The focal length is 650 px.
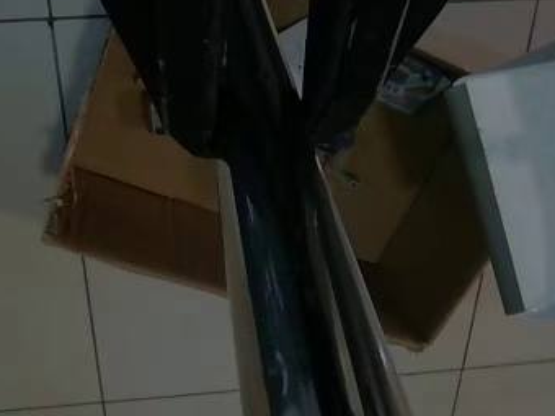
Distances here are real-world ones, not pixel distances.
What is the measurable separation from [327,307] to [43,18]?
2.133 feet

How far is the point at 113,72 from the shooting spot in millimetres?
679

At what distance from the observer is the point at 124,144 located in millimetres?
717

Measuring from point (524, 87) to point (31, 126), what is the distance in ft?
1.622

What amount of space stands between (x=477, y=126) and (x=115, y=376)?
0.586 m

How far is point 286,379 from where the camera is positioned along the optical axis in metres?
0.083

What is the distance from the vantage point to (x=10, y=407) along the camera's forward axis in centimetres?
85.3

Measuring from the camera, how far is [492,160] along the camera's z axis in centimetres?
54.3

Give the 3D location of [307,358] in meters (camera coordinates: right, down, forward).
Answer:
(0.004, 0.019, 0.084)

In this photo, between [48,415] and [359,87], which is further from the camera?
[48,415]

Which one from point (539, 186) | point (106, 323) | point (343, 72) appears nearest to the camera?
point (343, 72)

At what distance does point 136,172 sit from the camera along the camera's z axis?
2.411 feet

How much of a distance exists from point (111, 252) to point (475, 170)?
328 millimetres

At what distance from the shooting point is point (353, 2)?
0.248 feet

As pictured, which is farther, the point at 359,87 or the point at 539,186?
the point at 539,186

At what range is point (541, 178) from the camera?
1.833 feet

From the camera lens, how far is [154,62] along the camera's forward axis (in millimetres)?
82

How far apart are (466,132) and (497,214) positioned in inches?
3.12

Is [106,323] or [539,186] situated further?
[106,323]

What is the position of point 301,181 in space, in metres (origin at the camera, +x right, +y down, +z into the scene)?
(0.003, -0.004, 0.093)

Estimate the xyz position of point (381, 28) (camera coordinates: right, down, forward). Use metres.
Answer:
(0.012, -0.022, 0.080)

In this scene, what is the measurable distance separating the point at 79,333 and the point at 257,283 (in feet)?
2.609

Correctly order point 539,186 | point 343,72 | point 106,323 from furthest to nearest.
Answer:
point 106,323, point 539,186, point 343,72
